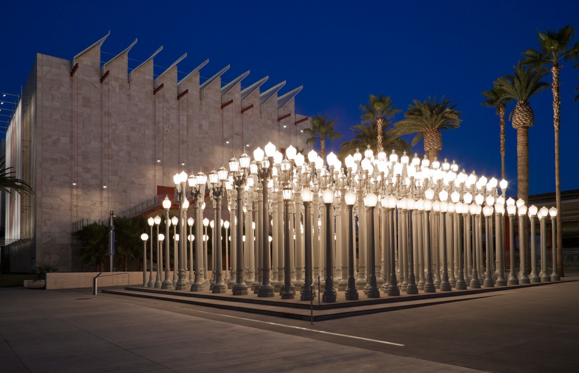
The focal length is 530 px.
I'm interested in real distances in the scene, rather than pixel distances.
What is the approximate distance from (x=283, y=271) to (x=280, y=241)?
1.48 metres

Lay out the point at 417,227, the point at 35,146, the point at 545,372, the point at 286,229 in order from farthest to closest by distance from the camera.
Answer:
1. the point at 35,146
2. the point at 417,227
3. the point at 286,229
4. the point at 545,372

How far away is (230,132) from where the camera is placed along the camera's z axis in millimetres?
68188

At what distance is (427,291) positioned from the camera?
2053 centimetres

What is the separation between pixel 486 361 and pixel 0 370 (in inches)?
320

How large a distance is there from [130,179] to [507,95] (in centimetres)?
3950

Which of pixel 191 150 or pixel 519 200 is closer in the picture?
pixel 519 200

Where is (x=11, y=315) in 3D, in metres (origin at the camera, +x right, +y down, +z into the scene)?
(-9.66, 4.48, 18.38)

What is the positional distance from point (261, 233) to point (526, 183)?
2531 centimetres

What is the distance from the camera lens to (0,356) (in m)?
10.2

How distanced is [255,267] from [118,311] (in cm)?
954

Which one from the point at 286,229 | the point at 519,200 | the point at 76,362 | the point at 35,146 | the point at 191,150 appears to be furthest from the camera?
the point at 191,150

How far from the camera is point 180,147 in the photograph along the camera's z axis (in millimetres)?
63073

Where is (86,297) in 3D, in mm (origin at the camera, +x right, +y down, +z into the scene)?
(-10773, 5864, 28084)

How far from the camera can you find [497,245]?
25350 millimetres

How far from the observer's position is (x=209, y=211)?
62.7m

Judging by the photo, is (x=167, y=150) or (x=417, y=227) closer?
(x=417, y=227)

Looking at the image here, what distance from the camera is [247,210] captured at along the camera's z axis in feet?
87.2

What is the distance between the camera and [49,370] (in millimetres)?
8751

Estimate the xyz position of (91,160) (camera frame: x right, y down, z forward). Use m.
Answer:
(-21.12, -2.80, 56.27)

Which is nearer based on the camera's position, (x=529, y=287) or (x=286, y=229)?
(x=286, y=229)

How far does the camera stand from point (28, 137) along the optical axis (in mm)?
58467

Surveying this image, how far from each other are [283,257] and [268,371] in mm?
17846
